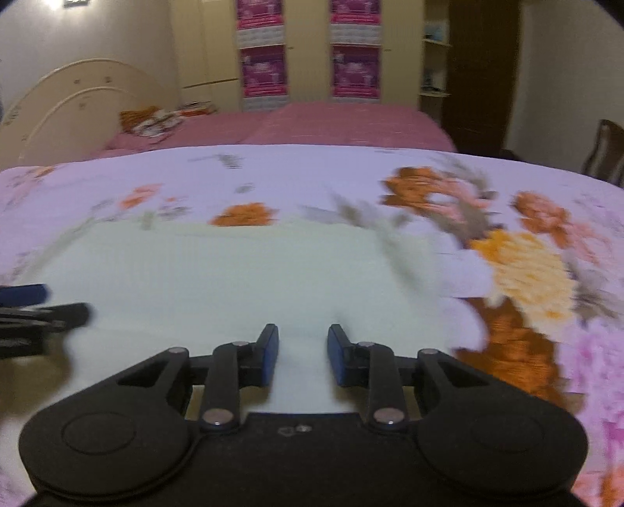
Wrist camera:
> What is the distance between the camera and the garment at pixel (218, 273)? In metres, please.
0.213 m
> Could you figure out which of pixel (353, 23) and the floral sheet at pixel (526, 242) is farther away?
Pixel (353, 23)
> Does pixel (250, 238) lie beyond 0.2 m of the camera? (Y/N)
Y
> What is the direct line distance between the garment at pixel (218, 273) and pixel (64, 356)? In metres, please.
0.141 m
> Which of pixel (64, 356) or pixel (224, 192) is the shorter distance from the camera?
Pixel (64, 356)
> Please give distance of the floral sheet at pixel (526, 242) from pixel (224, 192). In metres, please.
0.328 m
